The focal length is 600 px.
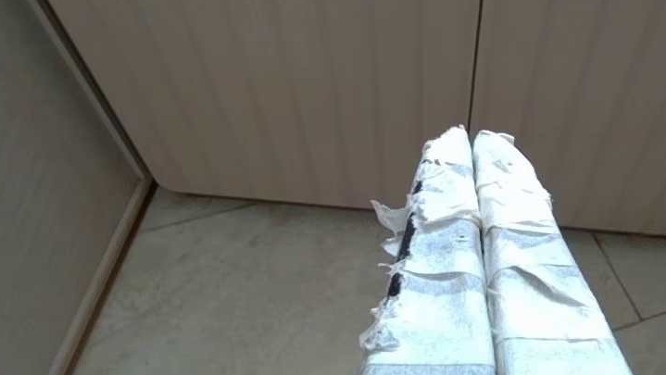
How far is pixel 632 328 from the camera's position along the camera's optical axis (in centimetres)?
73.2

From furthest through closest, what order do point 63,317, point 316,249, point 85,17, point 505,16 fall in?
point 316,249, point 63,317, point 85,17, point 505,16

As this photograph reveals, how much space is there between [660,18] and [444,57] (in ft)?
0.648

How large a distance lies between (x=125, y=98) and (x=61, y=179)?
122mm

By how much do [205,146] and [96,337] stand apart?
0.280 m

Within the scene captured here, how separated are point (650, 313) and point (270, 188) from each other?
1.733ft

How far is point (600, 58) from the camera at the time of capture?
0.539m

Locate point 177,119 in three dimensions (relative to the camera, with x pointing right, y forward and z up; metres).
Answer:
(-0.179, 0.747, 0.080)

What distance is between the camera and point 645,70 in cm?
53.9

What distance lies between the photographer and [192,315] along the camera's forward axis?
0.820m

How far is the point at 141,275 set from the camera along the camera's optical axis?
866 millimetres

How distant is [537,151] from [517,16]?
0.641 ft

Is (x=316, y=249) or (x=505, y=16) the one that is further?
(x=316, y=249)

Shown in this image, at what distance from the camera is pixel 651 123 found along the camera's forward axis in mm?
592

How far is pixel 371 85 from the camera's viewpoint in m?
0.634

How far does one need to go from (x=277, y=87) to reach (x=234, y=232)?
0.296 meters

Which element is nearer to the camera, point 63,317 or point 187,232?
point 63,317

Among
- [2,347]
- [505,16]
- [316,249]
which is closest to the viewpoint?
[505,16]

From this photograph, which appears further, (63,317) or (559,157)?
(63,317)

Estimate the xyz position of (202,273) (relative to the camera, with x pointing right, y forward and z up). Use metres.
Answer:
(-0.173, 0.857, -0.117)

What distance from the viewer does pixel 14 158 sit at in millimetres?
674

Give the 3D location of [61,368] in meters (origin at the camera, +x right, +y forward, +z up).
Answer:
(-0.317, 0.770, -0.214)

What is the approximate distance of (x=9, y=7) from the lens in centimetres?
64.7
